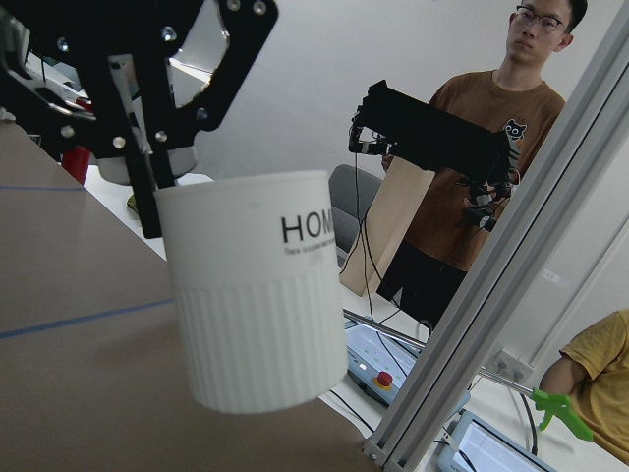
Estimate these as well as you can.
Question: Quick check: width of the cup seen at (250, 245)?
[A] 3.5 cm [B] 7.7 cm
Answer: B

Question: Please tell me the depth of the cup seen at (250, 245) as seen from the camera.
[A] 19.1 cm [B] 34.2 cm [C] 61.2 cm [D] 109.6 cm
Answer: A

